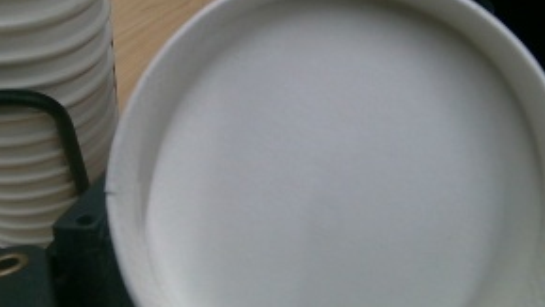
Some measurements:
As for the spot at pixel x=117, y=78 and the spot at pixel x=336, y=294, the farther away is the spot at pixel x=117, y=78.
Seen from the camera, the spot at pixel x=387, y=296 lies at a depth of 7.7 centimeters.
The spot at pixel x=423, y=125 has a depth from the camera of 7.8 centimeters.
